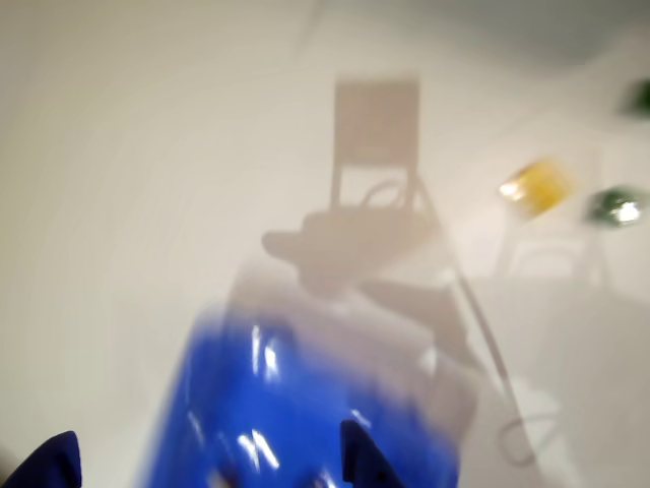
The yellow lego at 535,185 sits 20 centimeters from the camera.
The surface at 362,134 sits 22 centimeters from the camera.
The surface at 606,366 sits 19 centimeters from the camera.
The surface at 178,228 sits 24 centimeters from the camera.
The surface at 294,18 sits 22 centimeters from the camera.
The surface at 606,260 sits 19 centimeters from the camera.
